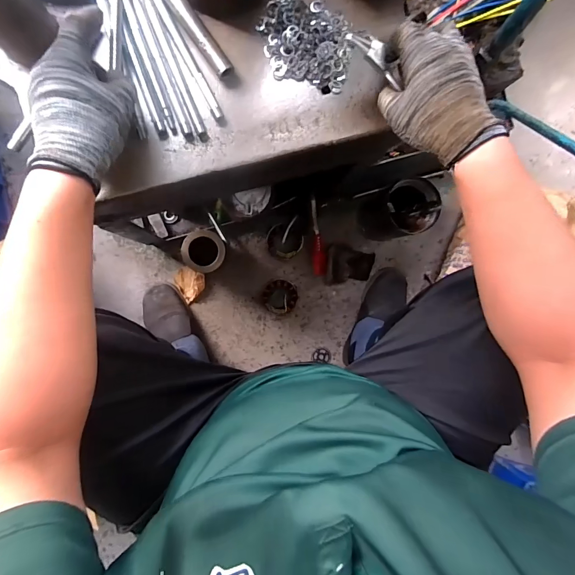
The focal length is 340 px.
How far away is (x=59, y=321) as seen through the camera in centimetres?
29.1

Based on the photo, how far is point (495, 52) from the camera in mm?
481

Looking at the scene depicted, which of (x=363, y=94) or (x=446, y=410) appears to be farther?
(x=446, y=410)

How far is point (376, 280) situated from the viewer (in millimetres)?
874

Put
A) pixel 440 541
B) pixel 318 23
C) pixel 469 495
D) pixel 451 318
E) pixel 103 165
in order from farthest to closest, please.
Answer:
1. pixel 451 318
2. pixel 318 23
3. pixel 103 165
4. pixel 469 495
5. pixel 440 541

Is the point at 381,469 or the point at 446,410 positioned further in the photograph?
the point at 446,410

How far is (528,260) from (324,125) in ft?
0.859

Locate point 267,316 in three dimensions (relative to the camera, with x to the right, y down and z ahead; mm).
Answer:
(-51, 73, 850)

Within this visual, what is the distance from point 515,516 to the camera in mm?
251

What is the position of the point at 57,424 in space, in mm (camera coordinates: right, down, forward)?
(-199, 118, 287)

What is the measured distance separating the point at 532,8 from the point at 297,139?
0.323 meters

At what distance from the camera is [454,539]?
0.782 feet

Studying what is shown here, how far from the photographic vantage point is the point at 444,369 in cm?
47.3

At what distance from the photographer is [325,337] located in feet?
2.876

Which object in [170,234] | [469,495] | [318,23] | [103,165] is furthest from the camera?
[170,234]

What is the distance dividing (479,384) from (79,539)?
0.440 metres

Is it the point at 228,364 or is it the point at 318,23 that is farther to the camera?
the point at 228,364

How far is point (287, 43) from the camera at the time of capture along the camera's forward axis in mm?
386

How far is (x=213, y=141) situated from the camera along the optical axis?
0.391 metres

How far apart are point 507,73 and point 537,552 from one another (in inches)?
24.21

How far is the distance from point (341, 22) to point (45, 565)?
57.0 cm

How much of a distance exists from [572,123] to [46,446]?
1317 mm

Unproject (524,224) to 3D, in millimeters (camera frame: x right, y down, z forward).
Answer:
(220, -59, 327)
